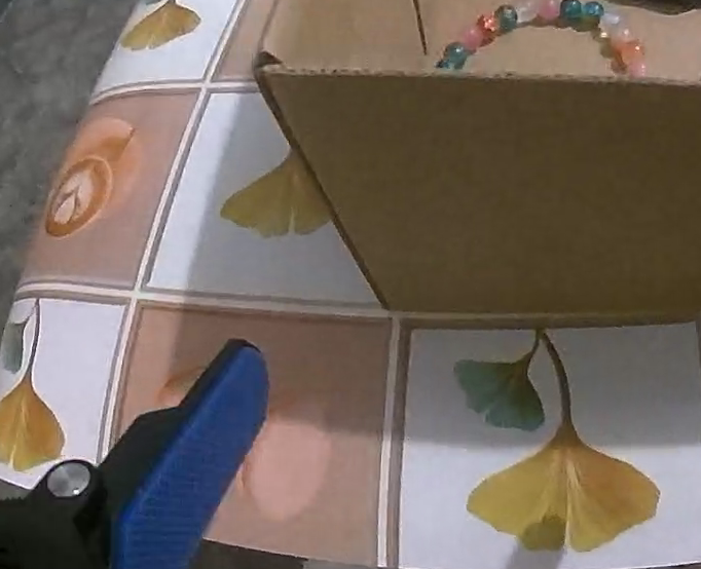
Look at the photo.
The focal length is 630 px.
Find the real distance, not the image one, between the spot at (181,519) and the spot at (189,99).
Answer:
0.214 m
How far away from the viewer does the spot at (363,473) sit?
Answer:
0.183 m
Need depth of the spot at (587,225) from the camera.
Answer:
0.131 m
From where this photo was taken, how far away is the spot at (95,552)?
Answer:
0.070 m
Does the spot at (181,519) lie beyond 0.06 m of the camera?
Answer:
Yes
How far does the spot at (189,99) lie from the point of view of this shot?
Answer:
0.264 m
